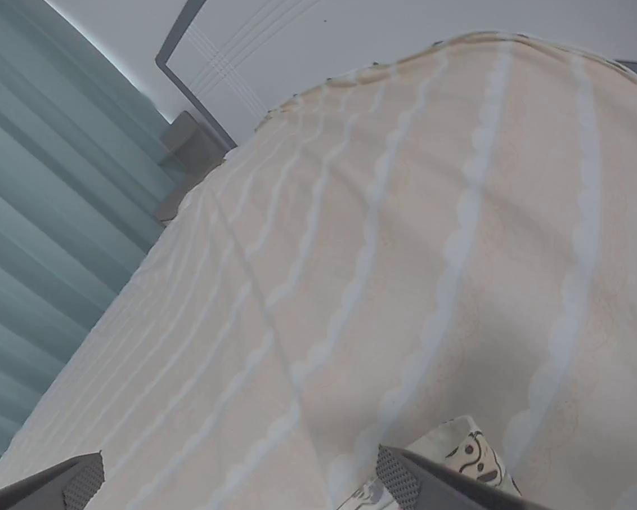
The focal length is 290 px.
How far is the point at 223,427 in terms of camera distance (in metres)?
0.231

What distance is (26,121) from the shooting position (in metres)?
0.725

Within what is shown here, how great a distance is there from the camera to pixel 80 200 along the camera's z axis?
89.7 cm

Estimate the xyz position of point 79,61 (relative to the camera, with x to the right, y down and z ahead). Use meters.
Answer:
(-0.894, -0.871, 0.848)

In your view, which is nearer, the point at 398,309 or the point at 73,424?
the point at 398,309

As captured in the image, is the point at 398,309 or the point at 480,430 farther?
the point at 398,309

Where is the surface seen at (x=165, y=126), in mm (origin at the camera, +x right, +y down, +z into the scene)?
(-632, -593, 1137)

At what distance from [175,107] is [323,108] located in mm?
877

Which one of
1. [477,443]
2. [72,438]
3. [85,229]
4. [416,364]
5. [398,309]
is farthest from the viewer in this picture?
[85,229]

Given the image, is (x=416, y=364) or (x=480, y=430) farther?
(x=416, y=364)

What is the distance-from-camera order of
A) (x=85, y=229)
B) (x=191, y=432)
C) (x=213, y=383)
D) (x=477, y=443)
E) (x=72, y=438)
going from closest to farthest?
(x=477, y=443), (x=191, y=432), (x=213, y=383), (x=72, y=438), (x=85, y=229)

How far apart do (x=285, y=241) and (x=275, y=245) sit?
0.047 ft

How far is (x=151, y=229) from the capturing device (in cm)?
116.8

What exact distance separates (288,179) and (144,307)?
0.435 metres

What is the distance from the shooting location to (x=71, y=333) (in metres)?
0.865

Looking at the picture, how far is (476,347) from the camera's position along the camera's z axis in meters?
0.168

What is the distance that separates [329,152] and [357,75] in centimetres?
20.6

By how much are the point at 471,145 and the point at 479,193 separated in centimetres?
4.2

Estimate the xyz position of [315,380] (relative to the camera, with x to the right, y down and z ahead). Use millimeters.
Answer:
(1, 95, 213)

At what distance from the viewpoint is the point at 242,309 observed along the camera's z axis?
32.3cm

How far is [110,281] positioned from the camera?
0.995m

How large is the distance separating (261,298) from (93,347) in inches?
25.17

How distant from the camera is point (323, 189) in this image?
30.3 centimetres
